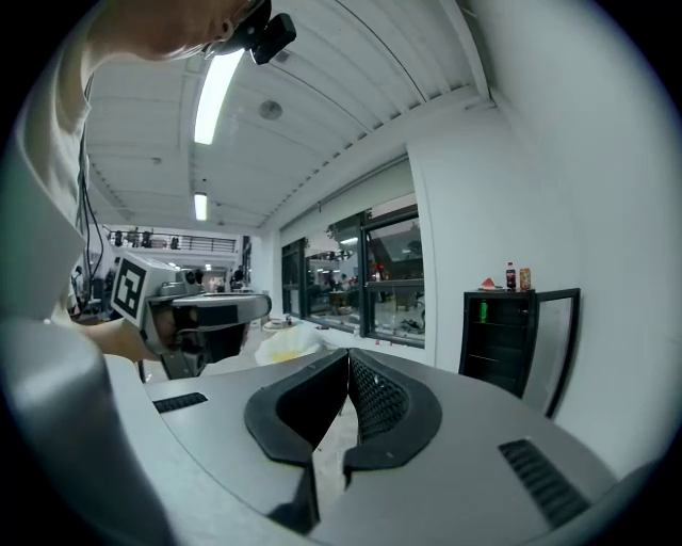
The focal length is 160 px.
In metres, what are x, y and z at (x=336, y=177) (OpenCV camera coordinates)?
(-0.191, -1.318, 2.084)

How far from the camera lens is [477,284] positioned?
1007 mm

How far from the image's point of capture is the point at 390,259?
1.871 metres

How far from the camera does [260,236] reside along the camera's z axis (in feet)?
13.108

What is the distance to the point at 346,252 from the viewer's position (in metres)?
2.320

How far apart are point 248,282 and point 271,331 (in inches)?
120.46

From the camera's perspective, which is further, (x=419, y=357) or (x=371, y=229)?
(x=371, y=229)

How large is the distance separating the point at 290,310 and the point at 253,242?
102.44 inches

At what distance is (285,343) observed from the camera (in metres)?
1.979

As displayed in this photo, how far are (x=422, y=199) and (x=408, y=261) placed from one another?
0.674m

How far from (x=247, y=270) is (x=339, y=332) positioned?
385.7 cm

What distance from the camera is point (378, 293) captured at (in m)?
1.995

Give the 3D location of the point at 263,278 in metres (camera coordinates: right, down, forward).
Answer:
(-2.208, 0.191, 3.870)

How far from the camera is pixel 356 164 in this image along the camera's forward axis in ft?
6.019

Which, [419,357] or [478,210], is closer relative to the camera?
[478,210]

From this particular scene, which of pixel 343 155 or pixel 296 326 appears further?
pixel 296 326

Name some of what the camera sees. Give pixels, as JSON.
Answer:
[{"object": "fridge", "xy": [516, 337]}]

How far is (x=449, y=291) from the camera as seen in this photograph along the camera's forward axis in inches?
45.42
